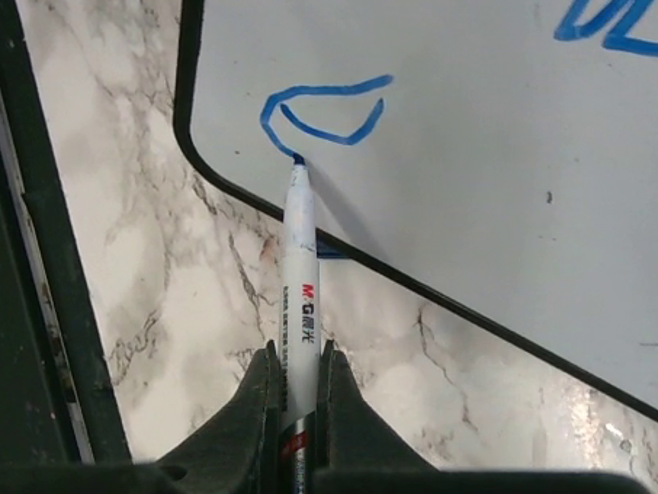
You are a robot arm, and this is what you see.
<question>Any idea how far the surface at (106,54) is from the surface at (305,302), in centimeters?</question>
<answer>About 18.2 centimeters</answer>
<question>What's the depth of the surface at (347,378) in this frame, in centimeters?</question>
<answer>About 11.6 centimeters</answer>
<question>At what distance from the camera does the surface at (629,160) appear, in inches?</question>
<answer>About 4.9 inches</answer>
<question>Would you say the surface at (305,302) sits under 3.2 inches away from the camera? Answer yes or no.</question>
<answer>No</answer>
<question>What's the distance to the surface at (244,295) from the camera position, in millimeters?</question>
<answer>About 247 millimeters</answer>
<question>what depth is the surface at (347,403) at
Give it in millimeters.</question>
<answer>About 101 millimeters</answer>
